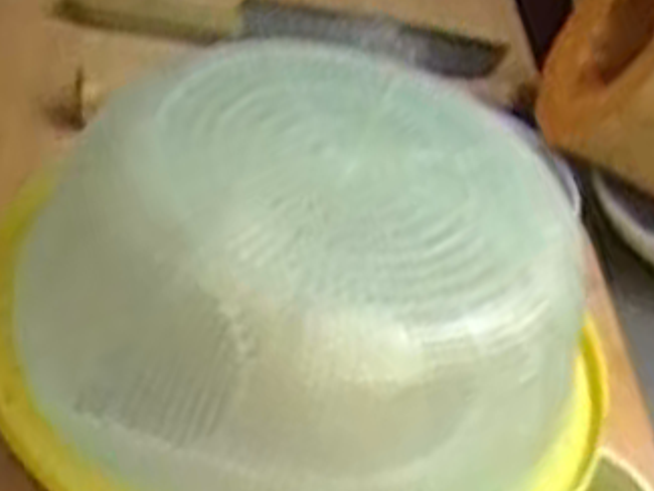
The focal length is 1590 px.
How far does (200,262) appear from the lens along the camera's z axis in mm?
628

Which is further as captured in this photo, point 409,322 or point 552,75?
point 552,75

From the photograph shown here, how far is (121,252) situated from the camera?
25.55 inches

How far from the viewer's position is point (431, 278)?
64.1cm

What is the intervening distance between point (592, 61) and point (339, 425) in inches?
16.04

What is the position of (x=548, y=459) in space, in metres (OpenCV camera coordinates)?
(0.092, 0.090, 0.681)

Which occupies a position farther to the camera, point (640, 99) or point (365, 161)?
point (640, 99)

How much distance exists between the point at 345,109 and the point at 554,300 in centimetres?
12.7

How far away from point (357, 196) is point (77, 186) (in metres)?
0.127

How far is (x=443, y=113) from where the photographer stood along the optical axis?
726 millimetres

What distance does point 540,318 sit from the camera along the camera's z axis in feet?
2.157

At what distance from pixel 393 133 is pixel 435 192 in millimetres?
40

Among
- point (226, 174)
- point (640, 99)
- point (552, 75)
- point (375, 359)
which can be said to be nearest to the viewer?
point (375, 359)

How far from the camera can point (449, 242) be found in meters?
0.657

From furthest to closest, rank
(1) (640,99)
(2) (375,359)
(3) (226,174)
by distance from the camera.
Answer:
1. (1) (640,99)
2. (3) (226,174)
3. (2) (375,359)

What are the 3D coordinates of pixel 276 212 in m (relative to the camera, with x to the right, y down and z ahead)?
(-0.021, -0.014, 0.654)

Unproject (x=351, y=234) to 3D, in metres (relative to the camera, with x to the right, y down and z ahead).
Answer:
(0.010, -0.004, 0.643)

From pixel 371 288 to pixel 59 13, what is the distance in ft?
1.841

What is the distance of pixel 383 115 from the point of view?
28.14 inches

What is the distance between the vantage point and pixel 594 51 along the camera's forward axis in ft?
3.151

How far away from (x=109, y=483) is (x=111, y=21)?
58.6cm

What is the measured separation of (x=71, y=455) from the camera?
2.153 ft

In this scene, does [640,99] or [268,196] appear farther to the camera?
[640,99]
